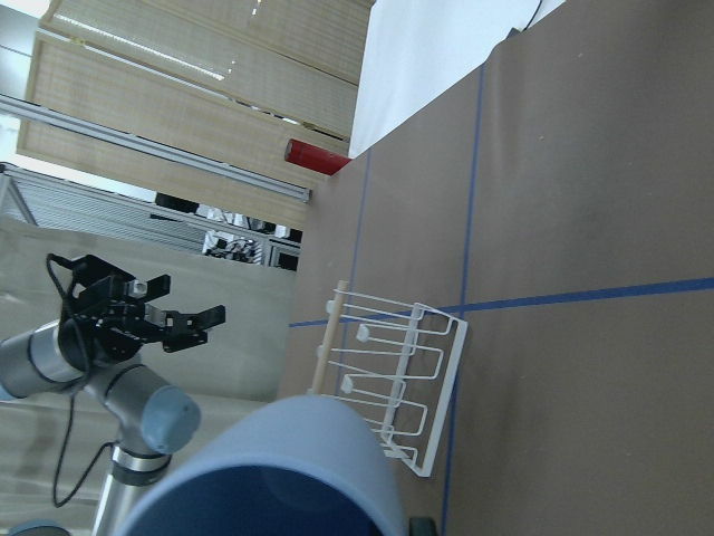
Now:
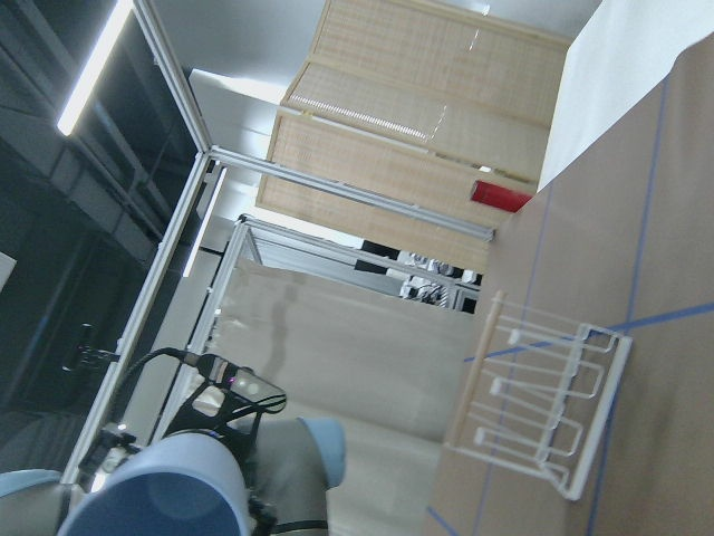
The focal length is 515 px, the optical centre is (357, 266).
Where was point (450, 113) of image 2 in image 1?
[252, 55]
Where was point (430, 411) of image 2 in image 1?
[249, 374]
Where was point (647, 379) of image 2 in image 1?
[487, 363]
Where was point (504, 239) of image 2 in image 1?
[323, 202]
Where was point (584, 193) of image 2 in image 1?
[408, 165]
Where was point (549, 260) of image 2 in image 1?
[375, 231]
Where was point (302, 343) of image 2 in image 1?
hidden
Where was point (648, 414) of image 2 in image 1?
[491, 398]
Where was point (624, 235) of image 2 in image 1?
[454, 214]
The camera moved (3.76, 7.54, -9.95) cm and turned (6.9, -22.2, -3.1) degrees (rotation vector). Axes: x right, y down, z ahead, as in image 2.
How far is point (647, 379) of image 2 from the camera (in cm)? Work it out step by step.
Same point in image 1: (487, 363)
Lens distortion: small
Corrected for the turn = (487, 363) rotated by (-6.9, 22.2, 3.1) degrees = (737, 472)
Shift in y = 472 - 379 = 93 px
Pixels from centre = 472 - 266 = 206 px
Depth = (focal length · move down - pixels from centre · move ahead) / shift = (515 · 7.54 - 206 · (-9.95)) / 93 = (3883.1 - (-2049.7)) / 93 = 5932.8 / 93 = 63.8 cm
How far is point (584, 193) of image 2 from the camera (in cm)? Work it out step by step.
Same point in image 1: (408, 165)
Lens distortion: small
Corrected for the turn = (408, 165) rotated by (-6.9, 22.2, 3.1) degrees = (631, 229)
Shift in x = 631 - 584 = 47 px
Pixels from centre = 631 - 357 = 274 px
Depth = (focal length · move right - pixels from centre · move ahead) / shift = (515 · 3.76 - 274 · (-9.95)) / 47 = (1936.4 - (-2726.3)) / 47 = 4662.7 / 47 = 99.2 cm
